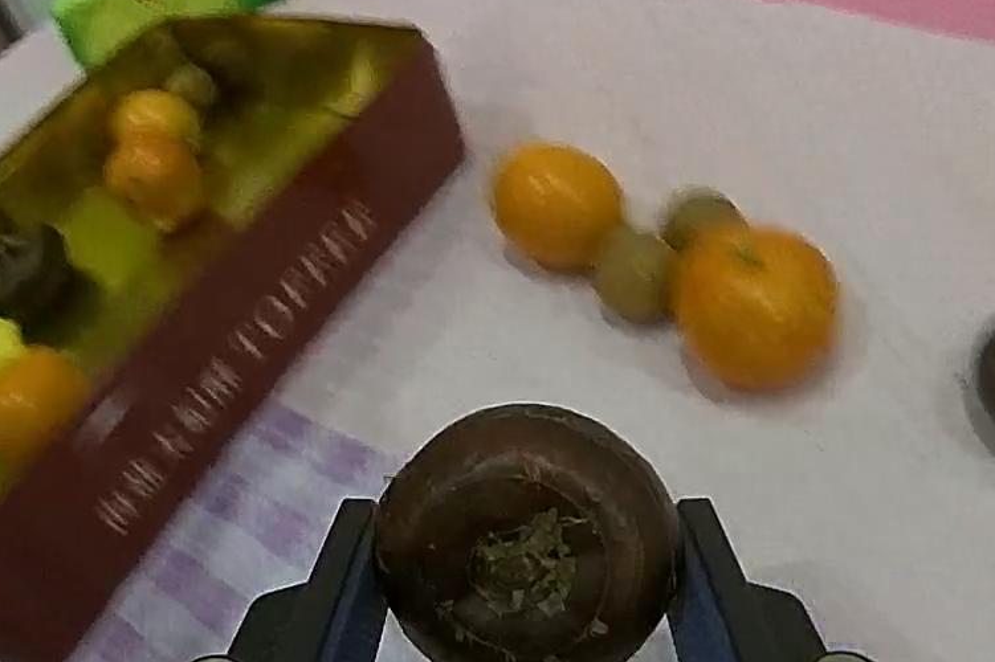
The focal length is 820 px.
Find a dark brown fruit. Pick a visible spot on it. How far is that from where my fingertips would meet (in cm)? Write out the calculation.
Where the fingertips would meet: at (529, 535), depth ≈ 12.9 cm
Dark brown fruit: at (525, 539), depth ≈ 10.1 cm
Ahead = object depth − fingertip depth = 10.1 − 12.9 = -2.8 cm
Right of the fingertips ≈ -0.1 cm
Down from the fingertips ≈ -0.7 cm
Total distance = √(ahead² + right² + down²) = √((-2.8)² + (-0.1)² + (-0.7)²) = 2.9 cm
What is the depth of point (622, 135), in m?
0.277
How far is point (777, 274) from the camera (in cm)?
18.3
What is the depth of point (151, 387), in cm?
19.3
